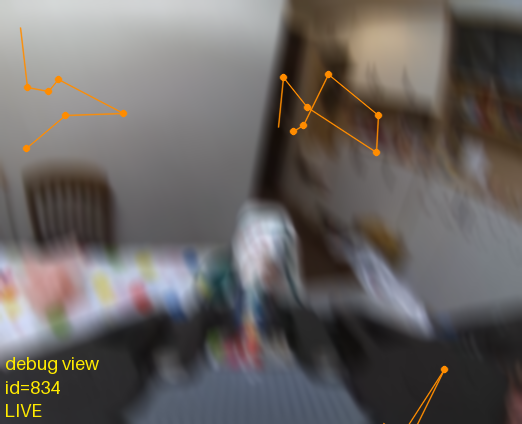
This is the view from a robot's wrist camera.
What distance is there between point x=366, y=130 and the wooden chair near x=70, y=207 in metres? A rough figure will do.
The 3D distance between point x=366, y=130 and the wooden chair near x=70, y=207 comes to 2.5 m.

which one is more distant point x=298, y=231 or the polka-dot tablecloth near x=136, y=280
For point x=298, y=231 versus the polka-dot tablecloth near x=136, y=280, the deeper object is point x=298, y=231.

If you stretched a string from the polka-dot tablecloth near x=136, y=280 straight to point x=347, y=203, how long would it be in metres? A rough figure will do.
The straight-line distance between the polka-dot tablecloth near x=136, y=280 and point x=347, y=203 is 2.2 m.

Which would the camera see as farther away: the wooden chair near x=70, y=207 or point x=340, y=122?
Ranking the wooden chair near x=70, y=207 and point x=340, y=122 by depth, the farther comes out as point x=340, y=122.

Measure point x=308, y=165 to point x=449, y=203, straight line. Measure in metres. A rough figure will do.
Going straight from point x=308, y=165 to point x=449, y=203 covers 1.8 m.

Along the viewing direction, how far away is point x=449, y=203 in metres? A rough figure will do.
Looking through the camera, point x=449, y=203 is about 1.5 m away.

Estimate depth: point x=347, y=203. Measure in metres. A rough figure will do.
The distance from the camera to point x=347, y=203 comes out to 2.4 m.

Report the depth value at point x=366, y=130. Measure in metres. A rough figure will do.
The distance from the camera to point x=366, y=130 comes out to 2.4 m.

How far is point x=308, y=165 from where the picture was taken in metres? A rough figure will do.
The distance between the lens and point x=308, y=165 is 3.0 m.

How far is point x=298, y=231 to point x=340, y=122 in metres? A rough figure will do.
Point x=298, y=231 and point x=340, y=122 sit about 1.2 m from each other.

